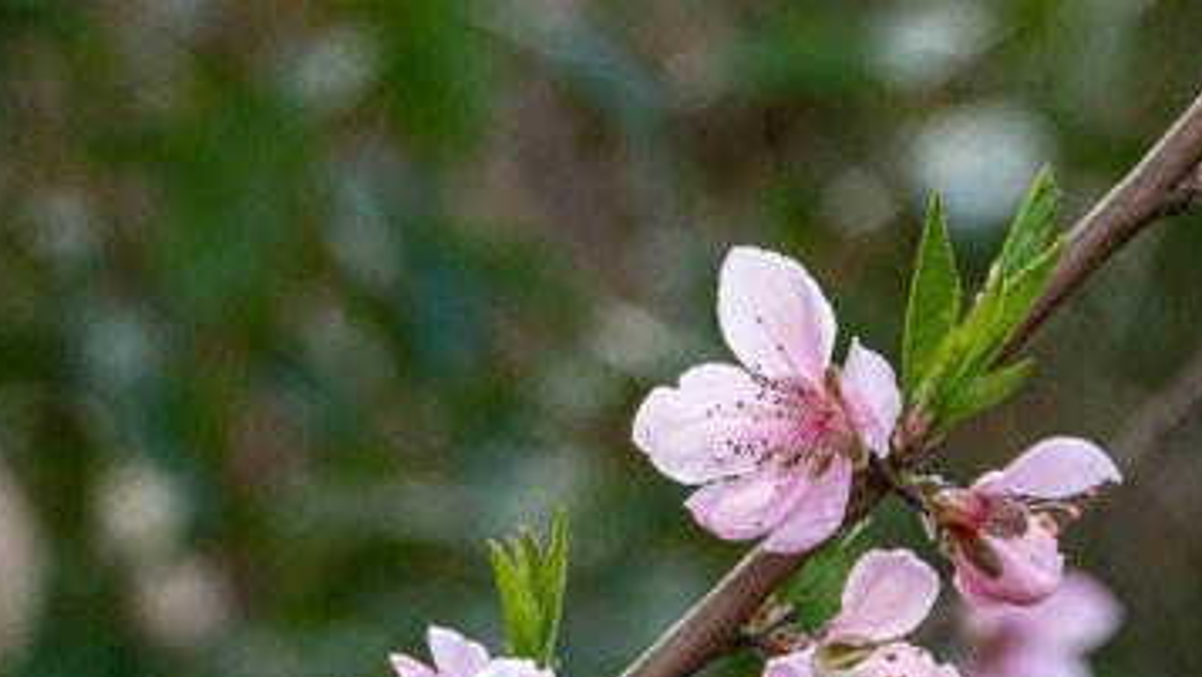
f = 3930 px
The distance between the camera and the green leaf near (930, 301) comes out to 0.43 m.
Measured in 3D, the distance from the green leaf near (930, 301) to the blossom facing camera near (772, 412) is 0.03 m.
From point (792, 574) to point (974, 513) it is 0.02 m.
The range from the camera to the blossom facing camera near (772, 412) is 0.45 m.
